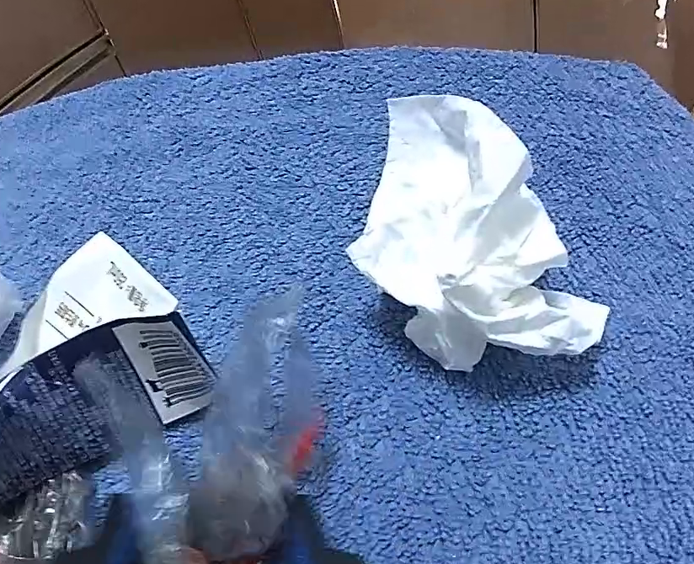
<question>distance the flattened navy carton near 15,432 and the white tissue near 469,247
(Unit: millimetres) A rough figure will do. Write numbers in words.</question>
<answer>one hundred twenty-nine millimetres</answer>
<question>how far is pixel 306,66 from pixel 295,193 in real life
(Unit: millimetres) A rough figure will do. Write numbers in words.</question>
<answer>one hundred twelve millimetres</answer>
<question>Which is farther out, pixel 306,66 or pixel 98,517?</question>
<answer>pixel 306,66</answer>
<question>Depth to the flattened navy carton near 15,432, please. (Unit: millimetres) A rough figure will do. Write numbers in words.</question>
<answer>one hundred fourteen millimetres</answer>
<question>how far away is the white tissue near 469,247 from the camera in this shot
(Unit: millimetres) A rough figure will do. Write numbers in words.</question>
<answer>one hundred twenty-eight millimetres</answer>
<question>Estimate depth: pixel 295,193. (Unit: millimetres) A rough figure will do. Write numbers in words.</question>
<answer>two hundred four millimetres</answer>
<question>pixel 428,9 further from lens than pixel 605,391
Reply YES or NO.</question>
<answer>YES</answer>
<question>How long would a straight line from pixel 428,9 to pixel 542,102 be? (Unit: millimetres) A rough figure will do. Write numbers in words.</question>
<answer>nine hundred four millimetres</answer>
